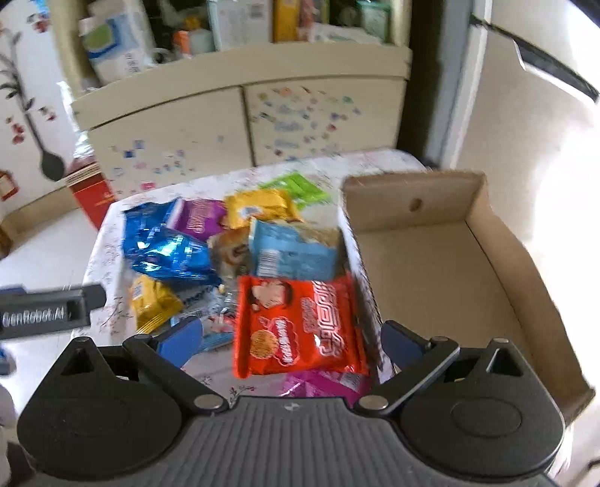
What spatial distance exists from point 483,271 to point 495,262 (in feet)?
0.08

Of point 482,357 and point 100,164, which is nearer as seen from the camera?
point 482,357

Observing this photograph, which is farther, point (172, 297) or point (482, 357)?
point (172, 297)

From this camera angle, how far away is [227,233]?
30.1 cm

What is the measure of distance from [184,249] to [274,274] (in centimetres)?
9.0

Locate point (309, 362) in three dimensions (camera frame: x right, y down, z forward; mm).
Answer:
(13, 76, 188)

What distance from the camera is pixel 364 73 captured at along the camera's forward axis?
1.175 feet

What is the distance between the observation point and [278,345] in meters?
0.19

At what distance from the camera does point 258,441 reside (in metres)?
0.04

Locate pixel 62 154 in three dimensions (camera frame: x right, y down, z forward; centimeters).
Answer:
(-85.1, -37.5, 71.8)

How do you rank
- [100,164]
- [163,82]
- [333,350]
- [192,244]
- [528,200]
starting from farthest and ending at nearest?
[528,200], [100,164], [163,82], [192,244], [333,350]

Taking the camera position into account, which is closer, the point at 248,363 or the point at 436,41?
the point at 248,363

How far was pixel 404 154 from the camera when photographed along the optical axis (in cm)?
46.7

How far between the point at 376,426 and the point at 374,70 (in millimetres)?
463

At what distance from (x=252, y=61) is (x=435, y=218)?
0.33m

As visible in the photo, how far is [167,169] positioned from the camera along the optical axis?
42.0 centimetres

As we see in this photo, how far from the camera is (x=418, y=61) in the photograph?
0.40 metres

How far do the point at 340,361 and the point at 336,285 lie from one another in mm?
68

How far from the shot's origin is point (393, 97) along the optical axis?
39.6cm

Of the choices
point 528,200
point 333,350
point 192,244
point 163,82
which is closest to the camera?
point 333,350

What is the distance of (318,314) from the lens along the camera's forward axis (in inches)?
8.09

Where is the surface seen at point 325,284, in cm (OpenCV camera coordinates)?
(2.8, 2.4, 22.8)

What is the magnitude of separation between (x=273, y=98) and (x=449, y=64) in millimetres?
316
